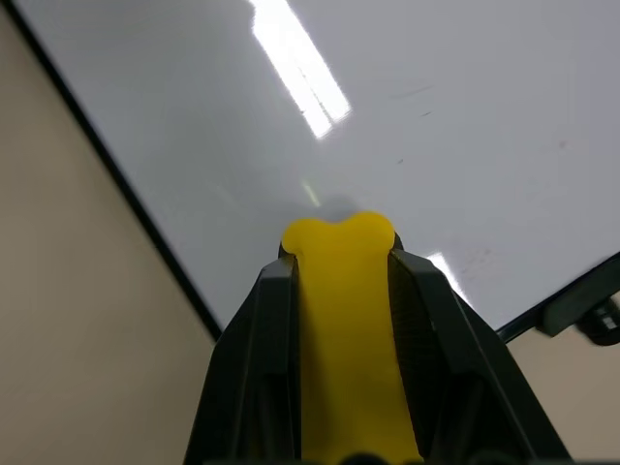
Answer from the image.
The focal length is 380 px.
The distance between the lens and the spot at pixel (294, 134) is 12.3 cm.
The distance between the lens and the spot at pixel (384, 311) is 9.0 cm.
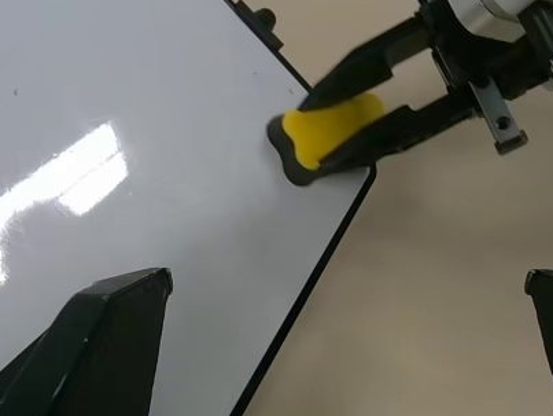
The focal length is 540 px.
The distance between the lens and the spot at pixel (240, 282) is 22.5 cm.
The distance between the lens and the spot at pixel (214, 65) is 26.8 cm.
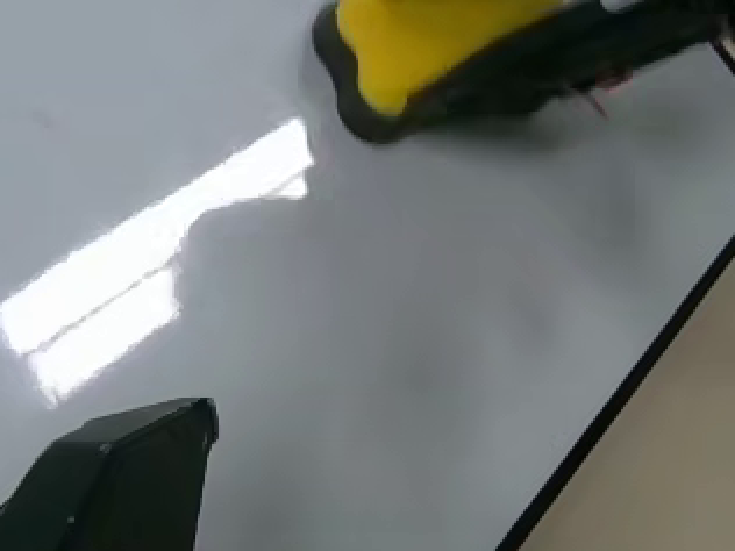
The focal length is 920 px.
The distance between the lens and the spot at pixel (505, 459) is 21.5 cm.
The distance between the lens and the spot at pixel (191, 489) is 9.9 cm.
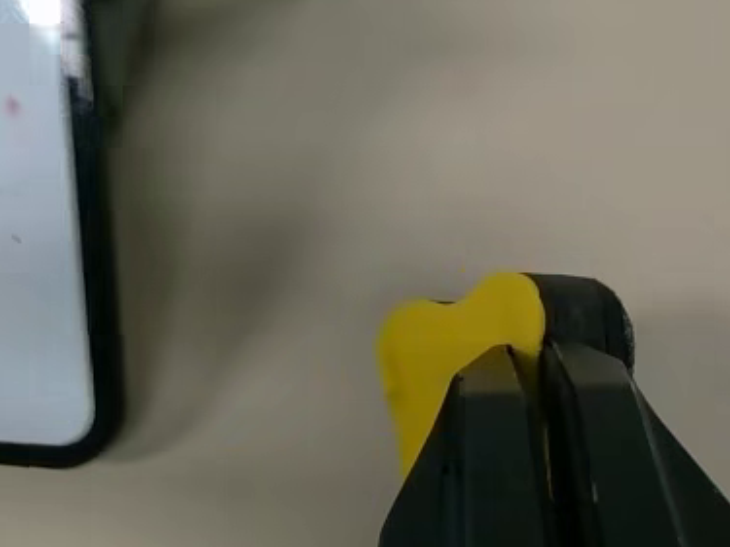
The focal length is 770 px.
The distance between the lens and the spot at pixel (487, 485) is 6.5 cm.
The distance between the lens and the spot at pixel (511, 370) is 8.6 cm.
